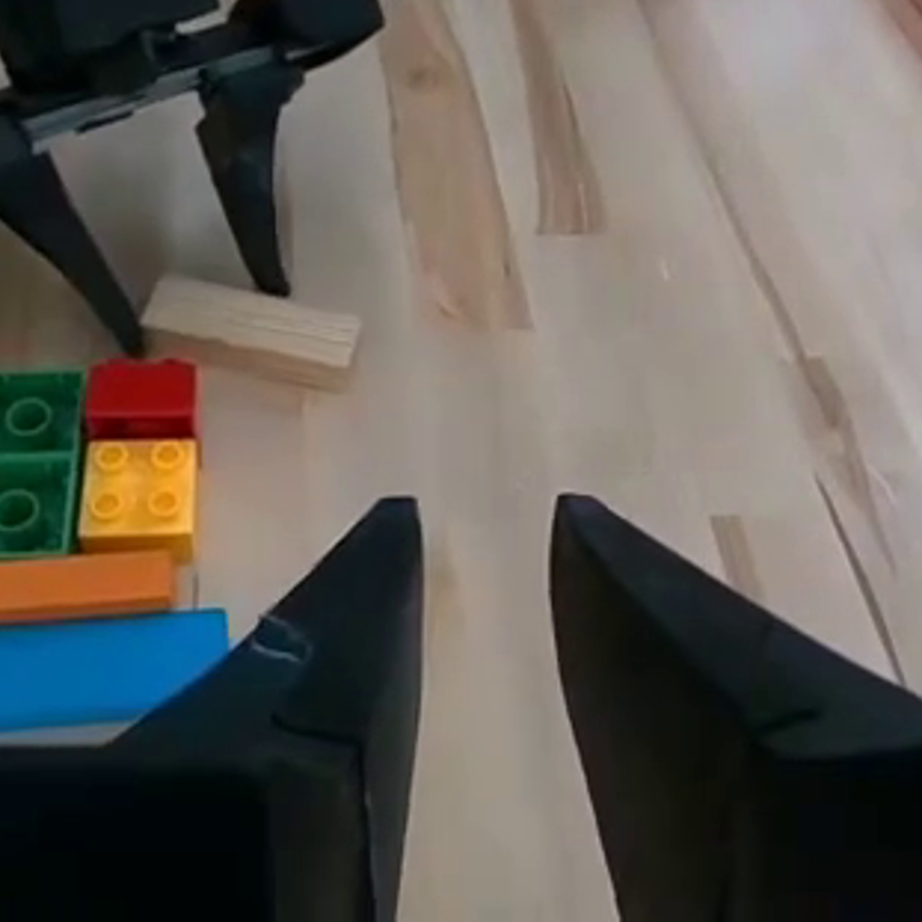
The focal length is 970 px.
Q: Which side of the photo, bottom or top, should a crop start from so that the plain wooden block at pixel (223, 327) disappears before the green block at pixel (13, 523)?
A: top
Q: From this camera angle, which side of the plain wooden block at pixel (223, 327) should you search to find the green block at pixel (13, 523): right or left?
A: left
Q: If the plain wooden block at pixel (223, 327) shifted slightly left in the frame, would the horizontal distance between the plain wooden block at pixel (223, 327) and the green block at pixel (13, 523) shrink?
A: yes
